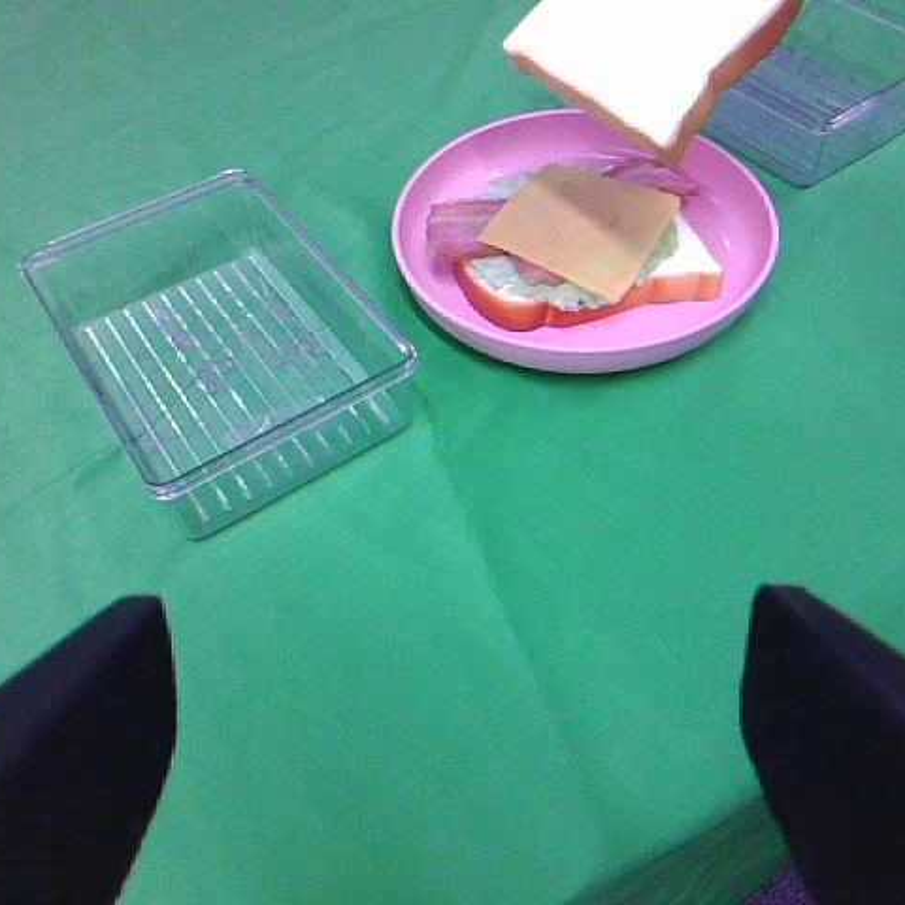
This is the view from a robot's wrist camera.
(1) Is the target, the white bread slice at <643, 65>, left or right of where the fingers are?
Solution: Right
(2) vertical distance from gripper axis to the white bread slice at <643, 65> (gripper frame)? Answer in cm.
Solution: Up by 6.9 centimetres
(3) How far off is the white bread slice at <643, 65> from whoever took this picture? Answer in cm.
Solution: 40.8 centimetres
